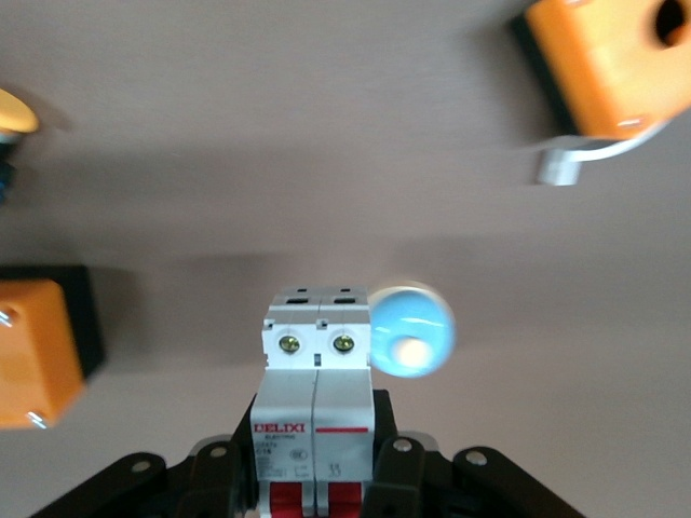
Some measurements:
How far does the camera sit from pixel <26, 89>? Depth: 24.2 cm.
For my depth test, please say which of pixel <126, 160> and pixel <620, 325> is the farther object. The more distant is pixel <620, 325>.
what is distance between pixel <135, 411> and pixel <620, 325> Straight line: 36.8 cm.
What distance is pixel <79, 103> from the camera at? Estimated at 24.5 cm.
Can you see whether pixel <153, 123> or pixel <135, 411> is farther from the camera? pixel <135, 411>
How far off is pixel <475, 249> from whoever took this picture? 28.1 cm from the camera.
